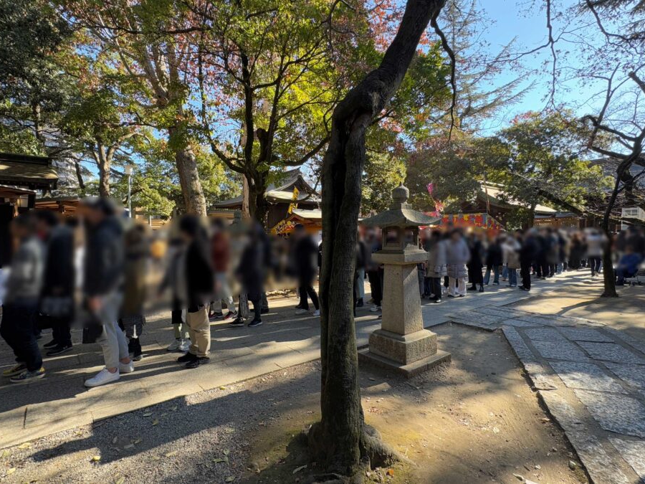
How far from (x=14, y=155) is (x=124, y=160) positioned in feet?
41.2

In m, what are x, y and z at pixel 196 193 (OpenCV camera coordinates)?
(-3.24, -1.25, 8.40)

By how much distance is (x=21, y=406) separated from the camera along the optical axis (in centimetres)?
409

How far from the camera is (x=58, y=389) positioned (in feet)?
14.9

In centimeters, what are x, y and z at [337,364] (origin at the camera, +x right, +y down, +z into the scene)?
(15, 118, 319)

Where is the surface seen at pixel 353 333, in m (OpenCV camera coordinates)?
(0.30, 0.89, 3.23)

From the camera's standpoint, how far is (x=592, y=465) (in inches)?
129

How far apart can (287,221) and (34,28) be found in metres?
8.48

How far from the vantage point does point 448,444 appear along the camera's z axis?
12.1ft

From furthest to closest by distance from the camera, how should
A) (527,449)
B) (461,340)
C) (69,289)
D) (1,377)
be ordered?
(461,340), (1,377), (527,449), (69,289)

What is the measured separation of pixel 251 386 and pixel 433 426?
257 centimetres

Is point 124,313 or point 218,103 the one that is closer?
point 124,313

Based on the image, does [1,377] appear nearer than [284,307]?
Yes

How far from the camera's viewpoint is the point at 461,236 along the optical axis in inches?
84.3

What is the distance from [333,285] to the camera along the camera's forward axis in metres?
3.09

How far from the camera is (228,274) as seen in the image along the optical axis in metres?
1.06

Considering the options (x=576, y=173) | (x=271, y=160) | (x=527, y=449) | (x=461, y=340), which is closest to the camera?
(x=576, y=173)

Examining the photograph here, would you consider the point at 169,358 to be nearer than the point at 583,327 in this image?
Yes

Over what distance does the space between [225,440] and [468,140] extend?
54.3 ft

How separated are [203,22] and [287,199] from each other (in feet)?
18.2

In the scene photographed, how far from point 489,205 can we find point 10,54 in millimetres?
12052

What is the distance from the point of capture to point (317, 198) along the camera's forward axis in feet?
54.6

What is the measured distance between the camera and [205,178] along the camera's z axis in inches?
738
